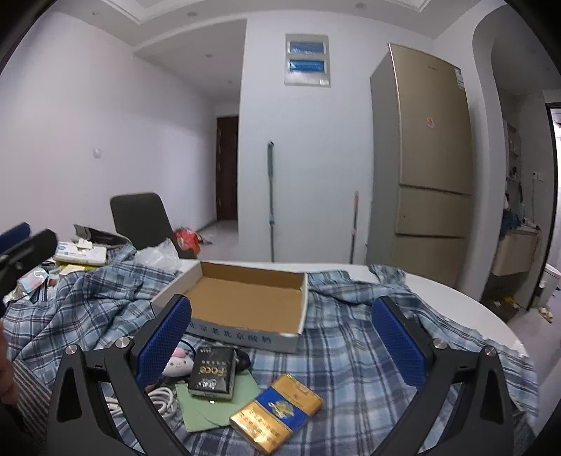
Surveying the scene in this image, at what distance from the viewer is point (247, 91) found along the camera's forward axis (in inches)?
50.60

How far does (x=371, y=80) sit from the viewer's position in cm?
112.3

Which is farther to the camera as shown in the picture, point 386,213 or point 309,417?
point 386,213

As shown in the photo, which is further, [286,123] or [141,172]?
[141,172]

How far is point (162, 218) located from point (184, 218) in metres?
2.239

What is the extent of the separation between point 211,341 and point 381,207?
3.942 ft

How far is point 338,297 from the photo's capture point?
396mm

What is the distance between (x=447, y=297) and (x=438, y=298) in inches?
1.30

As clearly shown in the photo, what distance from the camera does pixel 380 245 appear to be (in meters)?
1.198

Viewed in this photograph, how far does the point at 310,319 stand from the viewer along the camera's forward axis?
34.6cm

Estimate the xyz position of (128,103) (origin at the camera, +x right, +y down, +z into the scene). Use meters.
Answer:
(-1.521, -1.318, 1.463)

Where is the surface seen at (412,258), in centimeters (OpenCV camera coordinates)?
(70.6, 12.8, 98.9)

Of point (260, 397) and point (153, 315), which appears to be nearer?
point (260, 397)

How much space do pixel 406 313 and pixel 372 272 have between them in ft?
0.822

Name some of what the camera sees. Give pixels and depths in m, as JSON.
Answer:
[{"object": "crumpled blue-and-white plaid cloth", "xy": [351, 351], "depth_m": 0.253}, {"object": "black pack", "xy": [212, 374], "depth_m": 0.186}, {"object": "open cardboard box", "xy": [245, 302], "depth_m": 0.384}]

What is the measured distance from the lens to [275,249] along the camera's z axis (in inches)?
61.25

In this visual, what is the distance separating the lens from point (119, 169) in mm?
1587

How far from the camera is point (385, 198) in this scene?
3.685ft
